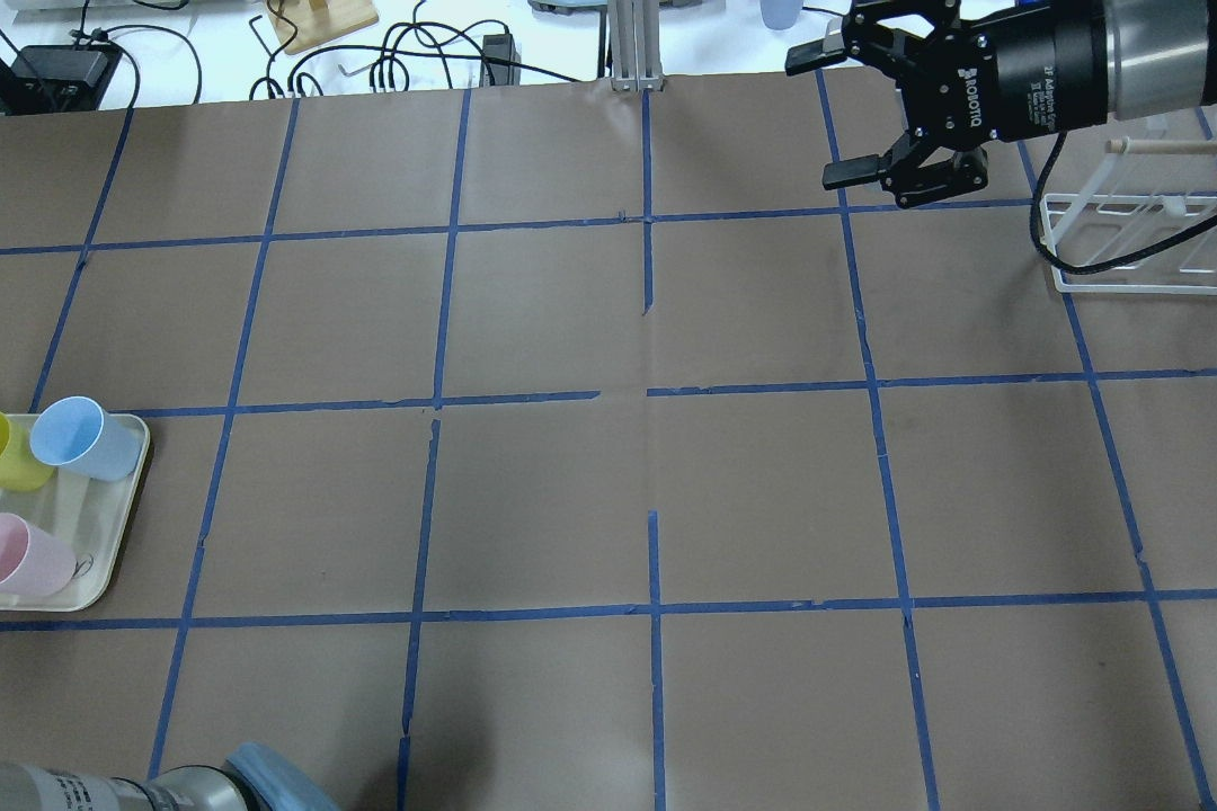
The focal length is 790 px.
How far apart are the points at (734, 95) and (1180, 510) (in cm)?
71.6
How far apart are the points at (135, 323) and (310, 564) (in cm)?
40.1
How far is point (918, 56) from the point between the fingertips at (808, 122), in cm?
8.2
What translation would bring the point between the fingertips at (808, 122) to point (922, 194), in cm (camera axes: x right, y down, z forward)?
7.9, 4.5, 0.9
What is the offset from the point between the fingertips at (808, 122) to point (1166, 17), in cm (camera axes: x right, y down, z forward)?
15.2, -0.7, -12.6
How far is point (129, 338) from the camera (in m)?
0.951
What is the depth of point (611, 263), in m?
0.956
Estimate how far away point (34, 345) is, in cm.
95.4
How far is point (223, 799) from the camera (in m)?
0.498
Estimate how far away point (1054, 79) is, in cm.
42.7
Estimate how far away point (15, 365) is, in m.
0.946
